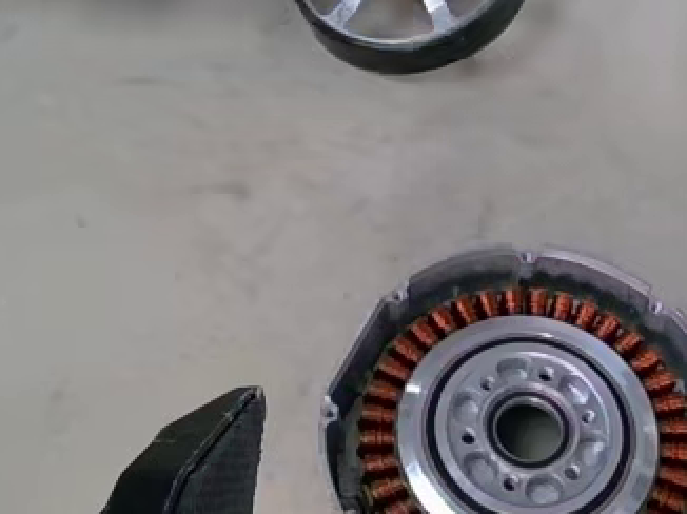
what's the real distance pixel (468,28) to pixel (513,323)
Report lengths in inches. 4.1 in
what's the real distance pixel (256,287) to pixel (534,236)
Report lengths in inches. 3.1 in
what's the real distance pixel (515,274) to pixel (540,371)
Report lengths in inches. 1.1 in
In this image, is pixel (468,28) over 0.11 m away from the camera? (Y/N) Y
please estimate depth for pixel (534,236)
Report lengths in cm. 23.5 cm
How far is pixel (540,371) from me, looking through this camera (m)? 0.189 m
